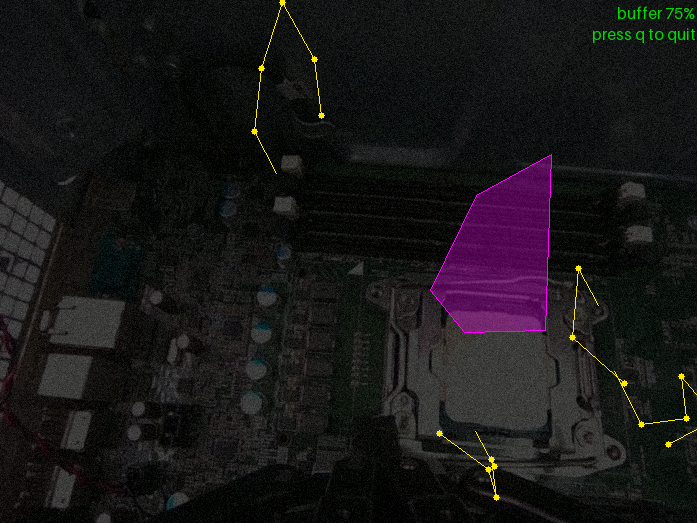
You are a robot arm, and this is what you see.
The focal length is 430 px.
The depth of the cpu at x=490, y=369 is 0.168m.
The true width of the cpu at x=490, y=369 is 0.046m.
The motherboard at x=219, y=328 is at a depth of 0.179m.
